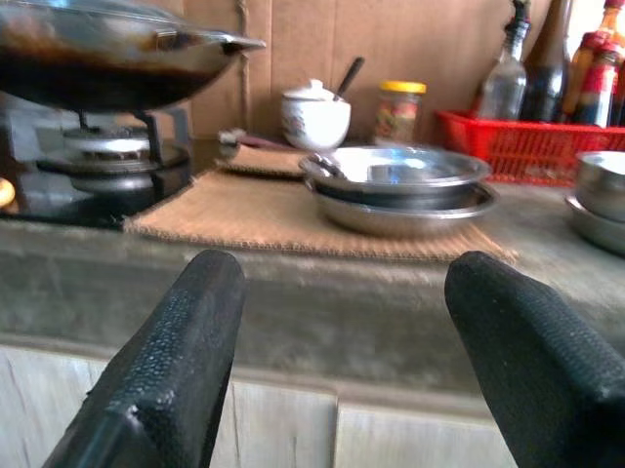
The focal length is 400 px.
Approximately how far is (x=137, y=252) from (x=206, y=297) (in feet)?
0.725

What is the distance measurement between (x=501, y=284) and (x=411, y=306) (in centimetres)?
16.8

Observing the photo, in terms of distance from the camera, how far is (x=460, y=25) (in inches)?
26.42

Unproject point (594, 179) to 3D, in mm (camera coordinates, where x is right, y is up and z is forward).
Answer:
(227, 40, 321)

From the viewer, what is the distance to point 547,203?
1.478 feet

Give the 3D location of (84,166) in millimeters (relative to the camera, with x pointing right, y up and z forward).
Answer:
(-269, 75, 466)

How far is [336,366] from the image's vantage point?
0.268 metres

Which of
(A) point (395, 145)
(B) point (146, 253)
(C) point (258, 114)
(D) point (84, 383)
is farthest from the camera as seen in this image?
(C) point (258, 114)

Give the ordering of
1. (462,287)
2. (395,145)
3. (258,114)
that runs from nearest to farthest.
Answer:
(462,287), (395,145), (258,114)

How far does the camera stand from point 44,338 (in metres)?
0.299

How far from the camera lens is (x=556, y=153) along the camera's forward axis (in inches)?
20.29

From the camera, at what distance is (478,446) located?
0.273 metres

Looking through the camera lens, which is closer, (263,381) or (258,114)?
(263,381)

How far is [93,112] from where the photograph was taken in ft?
1.524

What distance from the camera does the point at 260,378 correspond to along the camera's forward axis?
0.281 meters

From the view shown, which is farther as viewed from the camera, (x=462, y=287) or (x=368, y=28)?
(x=368, y=28)

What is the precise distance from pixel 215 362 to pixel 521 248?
0.308 m

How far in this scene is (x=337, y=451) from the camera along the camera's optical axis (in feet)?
0.952

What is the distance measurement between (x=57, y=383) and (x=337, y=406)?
22.4 centimetres

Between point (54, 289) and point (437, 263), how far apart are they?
0.267m

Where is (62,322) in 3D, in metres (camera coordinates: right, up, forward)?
(-0.183, -0.068, 0.289)

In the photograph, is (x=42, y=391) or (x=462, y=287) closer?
(x=462, y=287)

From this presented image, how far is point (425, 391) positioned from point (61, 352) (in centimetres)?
27.0
